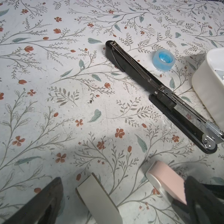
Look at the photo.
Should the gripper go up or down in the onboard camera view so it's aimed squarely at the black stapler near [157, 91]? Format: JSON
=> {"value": "up"}
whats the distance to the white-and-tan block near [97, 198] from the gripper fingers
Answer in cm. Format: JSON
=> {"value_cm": 6.8}
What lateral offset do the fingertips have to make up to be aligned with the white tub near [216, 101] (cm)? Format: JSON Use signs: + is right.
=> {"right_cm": 18.4}
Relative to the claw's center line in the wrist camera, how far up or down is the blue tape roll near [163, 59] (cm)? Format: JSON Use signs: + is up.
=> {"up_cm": 5.8}
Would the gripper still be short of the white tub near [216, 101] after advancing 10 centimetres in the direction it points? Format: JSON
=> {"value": true}
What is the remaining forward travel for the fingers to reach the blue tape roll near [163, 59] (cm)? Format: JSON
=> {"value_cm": 26.9}
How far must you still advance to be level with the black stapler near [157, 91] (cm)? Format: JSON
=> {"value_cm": 16.7}
